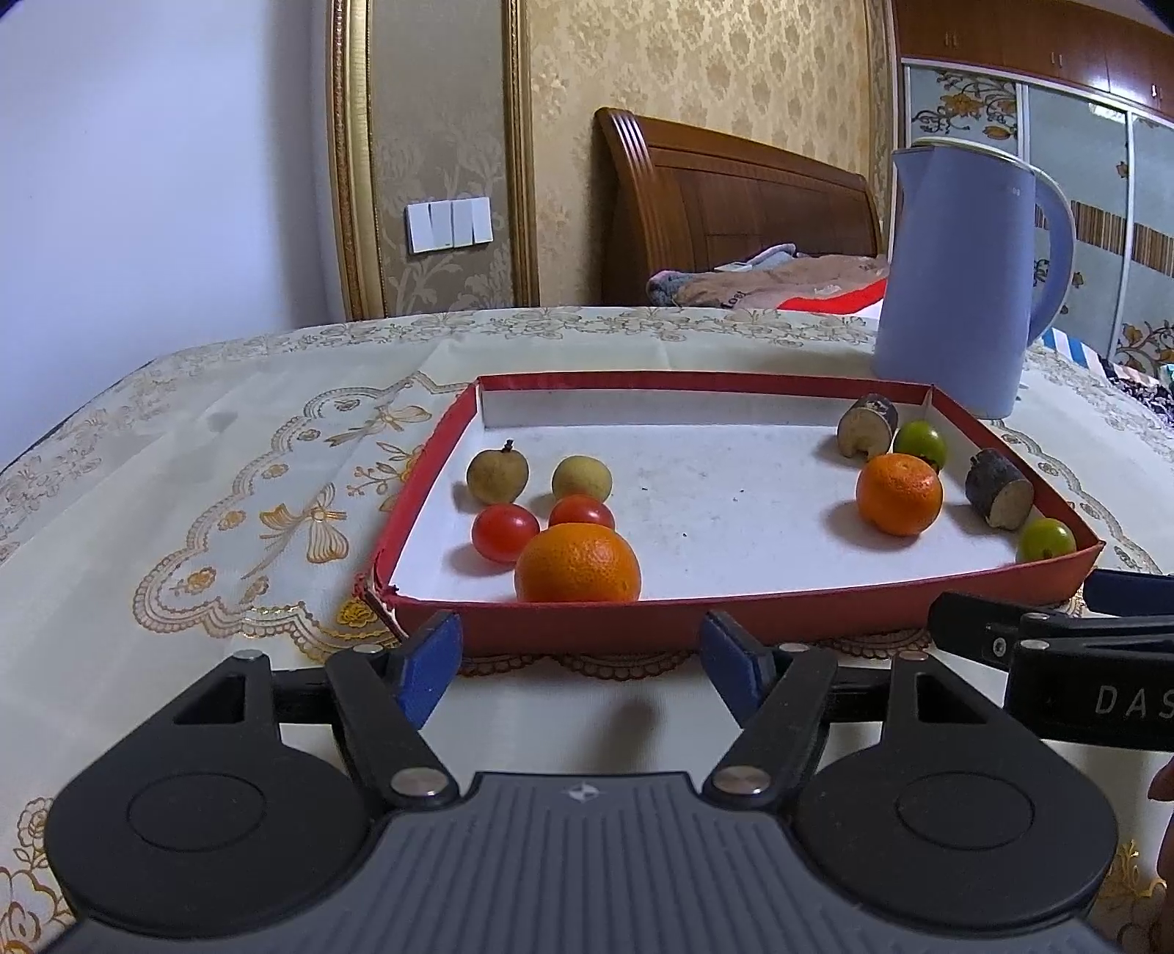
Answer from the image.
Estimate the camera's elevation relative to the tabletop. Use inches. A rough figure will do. 6
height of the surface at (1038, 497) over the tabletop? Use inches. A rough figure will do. 1
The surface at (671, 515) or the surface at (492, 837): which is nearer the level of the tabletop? surface at (671, 515)
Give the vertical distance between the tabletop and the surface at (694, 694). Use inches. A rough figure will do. 0
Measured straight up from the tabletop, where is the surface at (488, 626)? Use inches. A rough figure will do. 1
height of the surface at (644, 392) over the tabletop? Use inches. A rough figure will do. 1
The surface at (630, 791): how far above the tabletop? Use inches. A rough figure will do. 3
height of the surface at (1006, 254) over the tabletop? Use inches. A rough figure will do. 5
